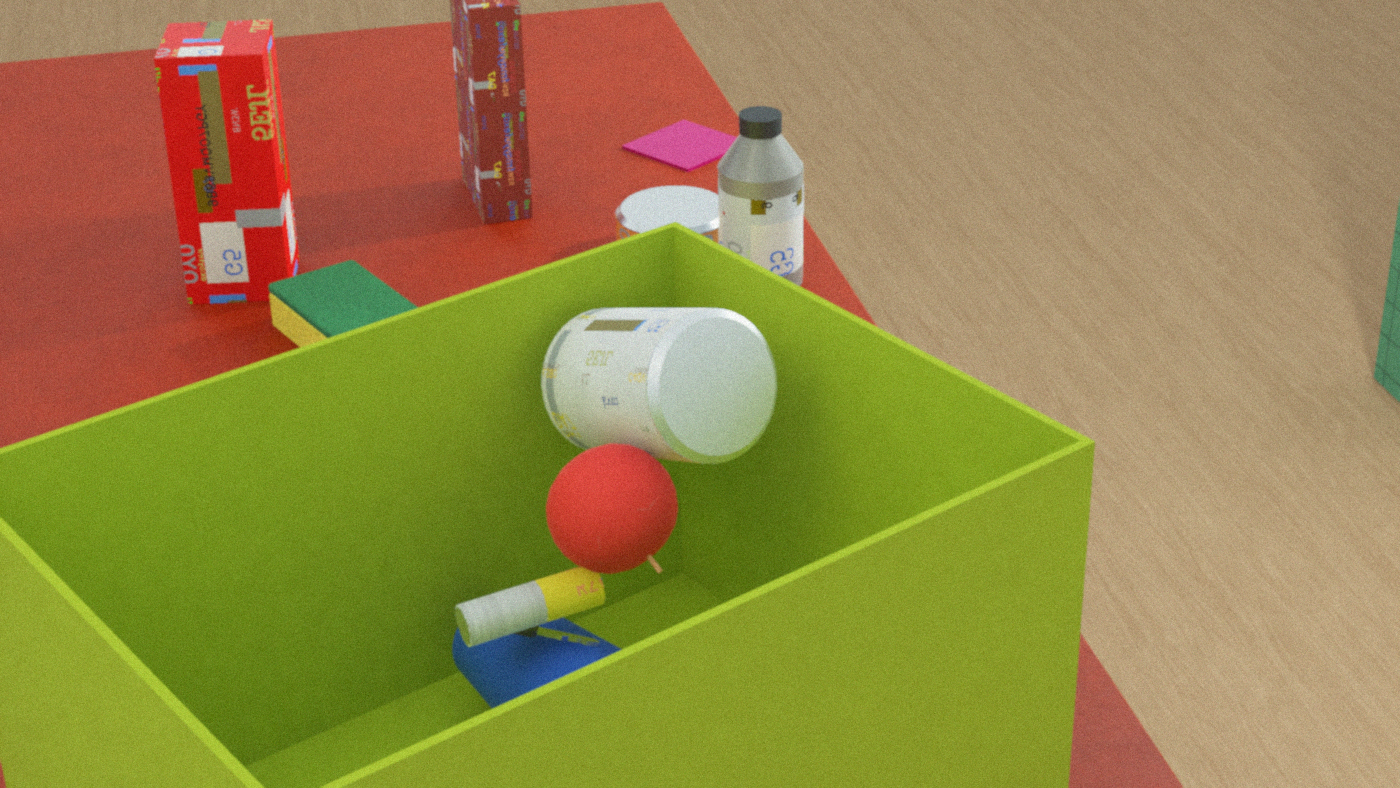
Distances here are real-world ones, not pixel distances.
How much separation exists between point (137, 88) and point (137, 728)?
1.221m

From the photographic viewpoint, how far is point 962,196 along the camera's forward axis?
138.70 inches

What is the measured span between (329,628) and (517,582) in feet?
0.376

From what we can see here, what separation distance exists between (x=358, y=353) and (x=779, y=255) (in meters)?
0.553

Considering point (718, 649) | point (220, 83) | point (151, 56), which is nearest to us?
point (718, 649)

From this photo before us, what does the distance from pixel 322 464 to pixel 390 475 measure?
0.042 metres

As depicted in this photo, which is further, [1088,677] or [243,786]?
[1088,677]

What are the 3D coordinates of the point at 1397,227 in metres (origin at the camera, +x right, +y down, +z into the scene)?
(0.885, -0.211, 2.869)

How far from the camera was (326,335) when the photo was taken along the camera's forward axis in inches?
59.01

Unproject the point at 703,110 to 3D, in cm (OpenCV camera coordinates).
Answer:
(0.3, -24.0, 191.7)

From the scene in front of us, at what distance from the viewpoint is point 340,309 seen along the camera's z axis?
1.525m

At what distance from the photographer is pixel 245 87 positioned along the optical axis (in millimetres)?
1533

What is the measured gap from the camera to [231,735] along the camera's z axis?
3.701 feet

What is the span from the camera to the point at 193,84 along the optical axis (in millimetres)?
1529

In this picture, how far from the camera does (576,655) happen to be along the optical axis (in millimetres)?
1099

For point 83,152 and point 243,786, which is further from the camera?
point 83,152

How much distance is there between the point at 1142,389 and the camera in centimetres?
296.9
